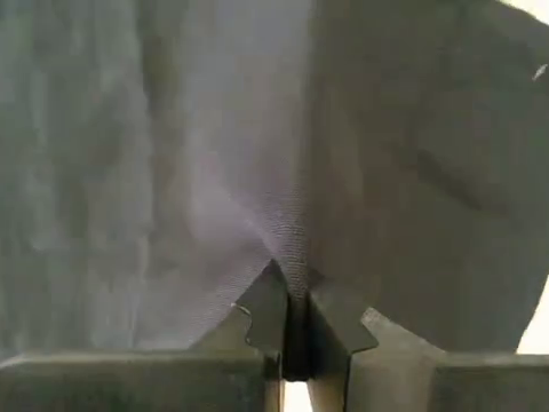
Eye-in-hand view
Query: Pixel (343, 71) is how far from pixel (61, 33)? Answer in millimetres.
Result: 163 millimeters.
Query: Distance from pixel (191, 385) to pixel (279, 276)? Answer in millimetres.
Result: 58 millimeters.
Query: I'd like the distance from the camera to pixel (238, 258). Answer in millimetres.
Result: 212 millimeters.
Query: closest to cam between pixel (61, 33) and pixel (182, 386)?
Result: Pixel (182, 386).
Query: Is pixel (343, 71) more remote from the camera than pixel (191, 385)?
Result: Yes.
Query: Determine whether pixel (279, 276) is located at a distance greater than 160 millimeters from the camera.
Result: No.
